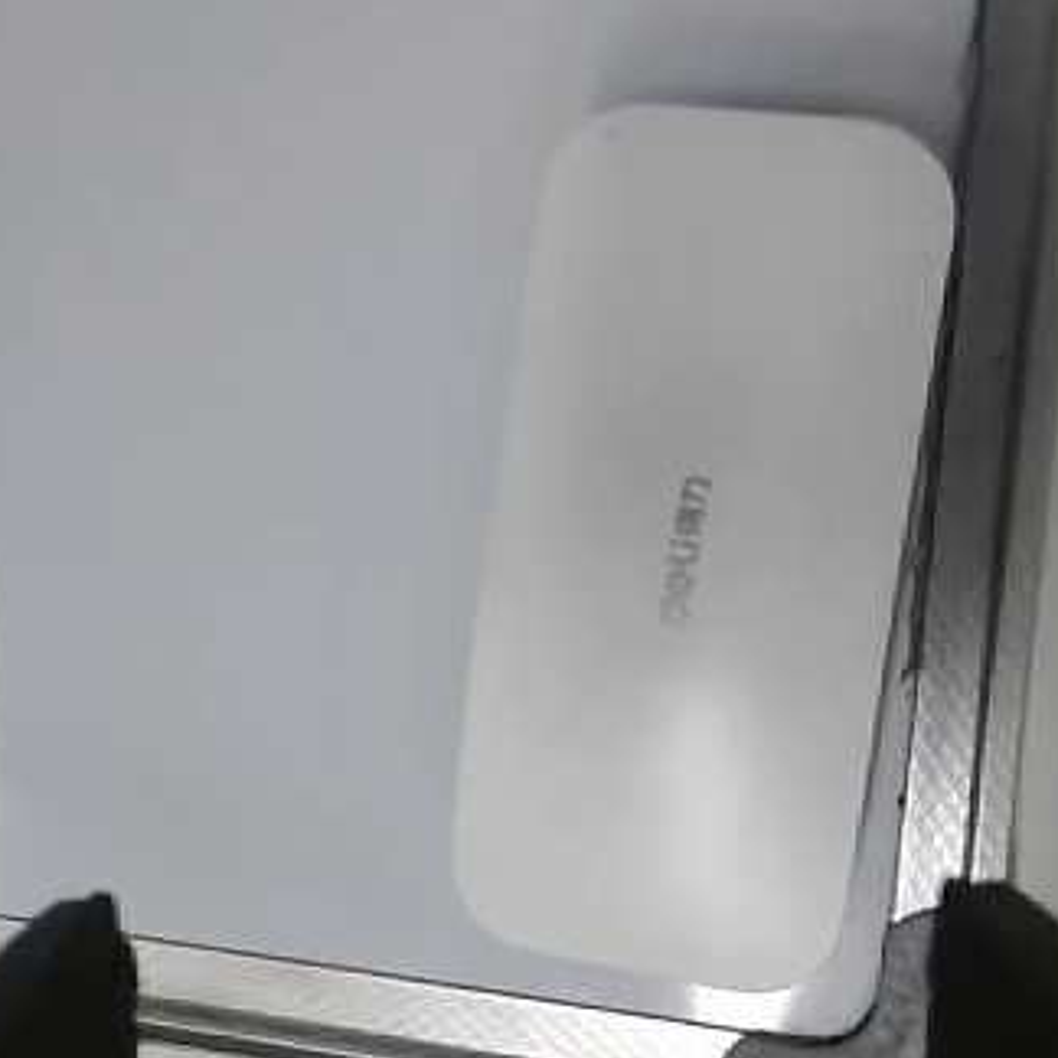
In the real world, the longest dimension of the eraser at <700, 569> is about 14 cm.
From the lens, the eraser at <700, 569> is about 25 cm away.
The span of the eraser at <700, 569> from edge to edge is 6 cm.
